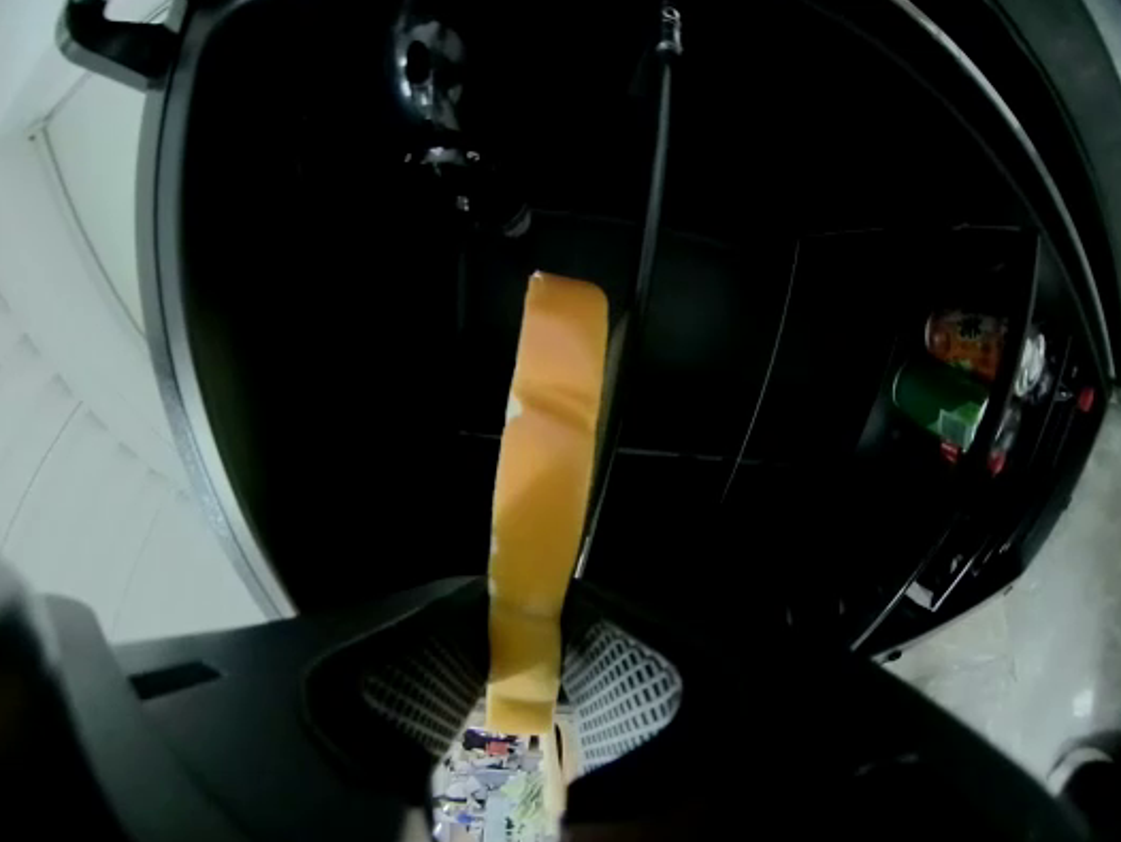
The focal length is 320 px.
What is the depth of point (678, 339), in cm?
29.6
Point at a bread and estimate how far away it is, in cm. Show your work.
Location: (540, 487)
Endpoints: (494, 498), (587, 512)
Span in pixels = sqrt((587 - 494)^2 + (512 - 498)^2) = 94 px
Real span ≈ 2.6 cm
Depth = focal length * real span / span in pixels = 320 * 2.6 / 94 = 8.9 cm
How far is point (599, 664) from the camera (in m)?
0.073
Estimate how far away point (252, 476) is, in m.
0.107
